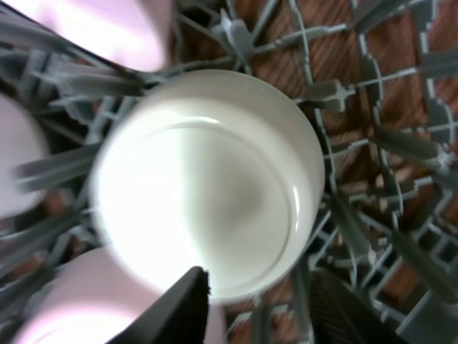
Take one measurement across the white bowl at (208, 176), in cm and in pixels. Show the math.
Physical size ≈ 9.7 cm
Edges: (130, 115), (295, 261)
Size in pixels = √((295 - 130)² + (261 - 115)²) = 220 px
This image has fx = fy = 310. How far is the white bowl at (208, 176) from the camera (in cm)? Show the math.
Distance = focal length × physical size / size in pixels = 310 × 9.7 / 220 = 13.7 cm
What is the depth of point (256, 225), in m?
0.135
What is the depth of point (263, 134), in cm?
12.5
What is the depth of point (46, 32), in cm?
17.4
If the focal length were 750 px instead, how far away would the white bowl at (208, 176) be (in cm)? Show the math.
Distance = focal length × physical size / size in pixels = 750 × 9.7 / 220 = 33.1 cm
